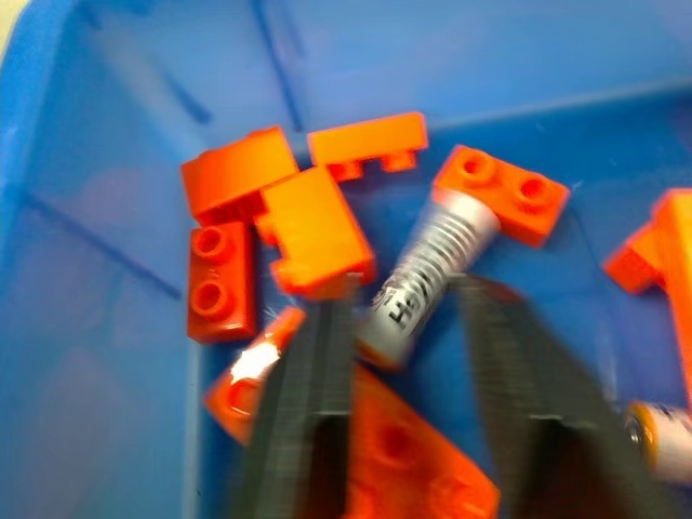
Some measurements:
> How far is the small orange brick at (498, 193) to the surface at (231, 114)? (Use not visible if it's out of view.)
About 8.3 cm, straight-line.
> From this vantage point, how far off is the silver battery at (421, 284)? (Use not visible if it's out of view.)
About 11.0 cm.
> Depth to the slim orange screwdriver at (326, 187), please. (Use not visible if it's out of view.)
not visible
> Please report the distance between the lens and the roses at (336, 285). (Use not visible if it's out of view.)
not visible
